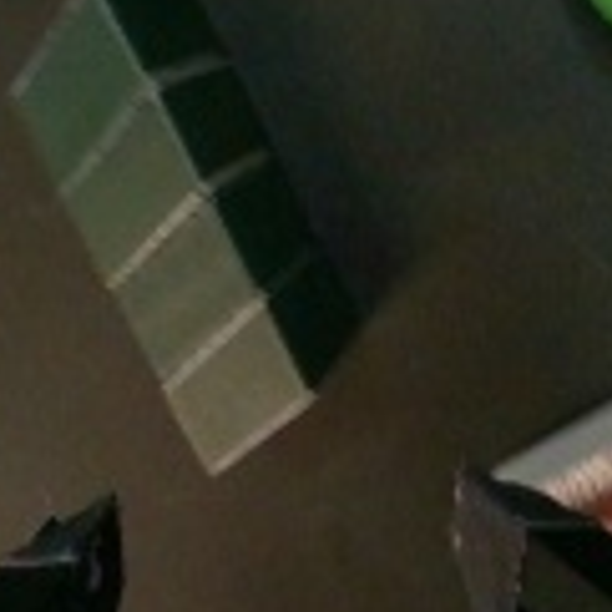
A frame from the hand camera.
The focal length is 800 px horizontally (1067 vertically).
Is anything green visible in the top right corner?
Yes, there's a bit of bright green in the top right corner.

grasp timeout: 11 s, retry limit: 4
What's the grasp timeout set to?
11 s

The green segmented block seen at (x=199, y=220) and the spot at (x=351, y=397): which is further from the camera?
spot at (x=351, y=397)

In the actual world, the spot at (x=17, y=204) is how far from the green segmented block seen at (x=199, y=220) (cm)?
9.2

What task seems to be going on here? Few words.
Possibly lining up to pick up the block

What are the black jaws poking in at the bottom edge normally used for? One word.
Gripping

